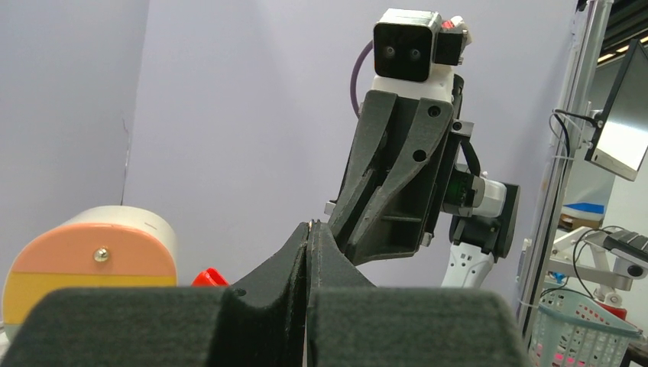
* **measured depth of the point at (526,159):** 749 millimeters.
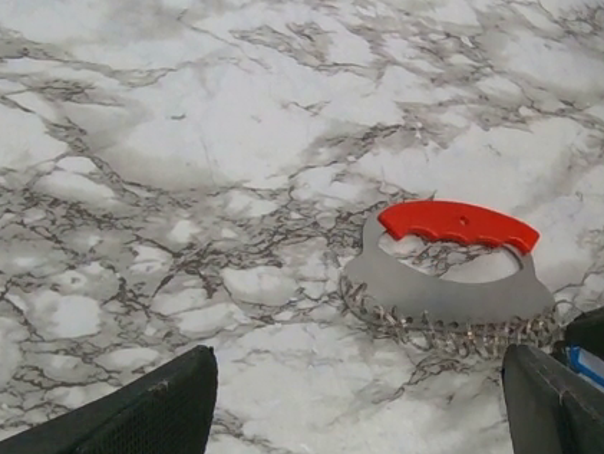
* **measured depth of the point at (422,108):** 439 millimeters.
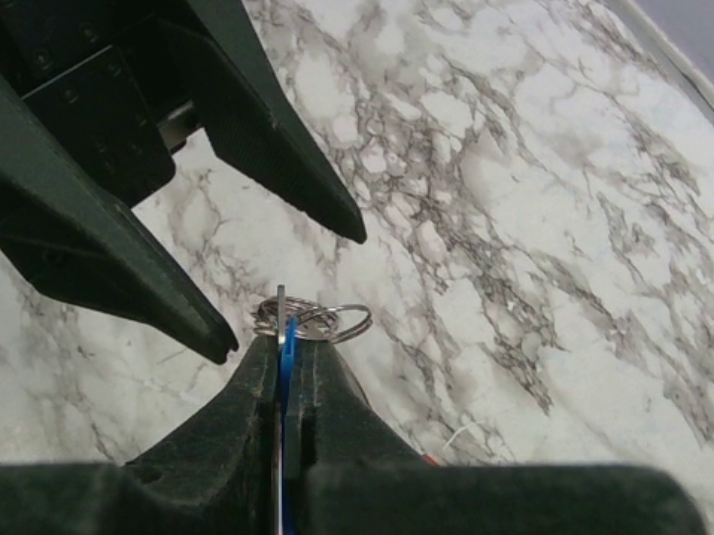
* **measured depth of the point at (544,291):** 545 millimeters.
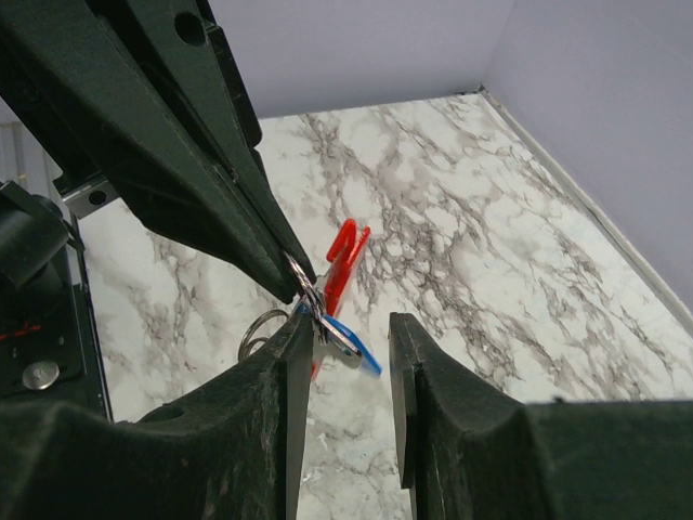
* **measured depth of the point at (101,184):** 176 millimeters.
